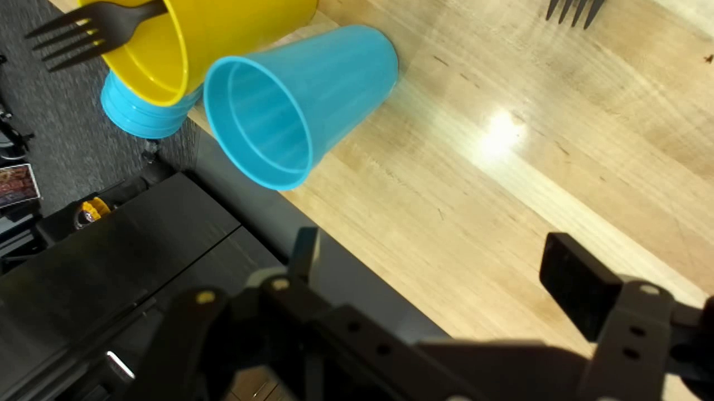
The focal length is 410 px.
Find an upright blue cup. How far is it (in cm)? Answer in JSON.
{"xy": [340, 83], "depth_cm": 21.8}
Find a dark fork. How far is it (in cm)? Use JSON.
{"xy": [105, 31], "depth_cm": 23.5}
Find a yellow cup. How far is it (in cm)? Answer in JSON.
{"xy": [246, 28], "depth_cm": 23.6}
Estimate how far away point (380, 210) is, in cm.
36.9
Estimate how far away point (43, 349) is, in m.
1.595
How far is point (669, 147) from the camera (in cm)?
22.1
